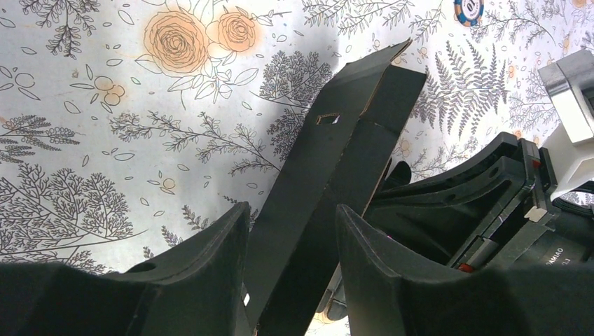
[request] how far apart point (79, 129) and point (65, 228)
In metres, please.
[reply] roughly 0.061 metres
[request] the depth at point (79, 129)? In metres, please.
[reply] roughly 0.177 metres
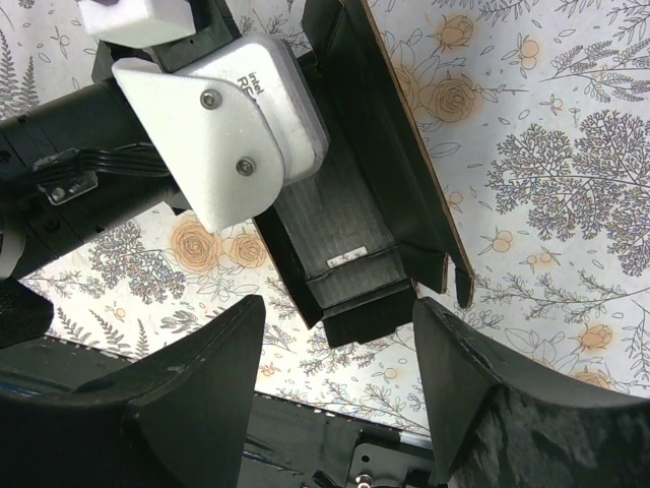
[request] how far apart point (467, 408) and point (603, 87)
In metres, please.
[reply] roughly 0.253 metres
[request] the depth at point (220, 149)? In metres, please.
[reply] roughly 0.124 metres
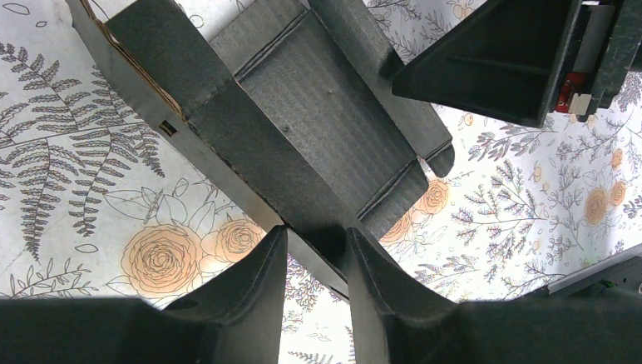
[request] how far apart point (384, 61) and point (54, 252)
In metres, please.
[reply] roughly 0.202 metres
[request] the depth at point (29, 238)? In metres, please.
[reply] roughly 0.163 metres
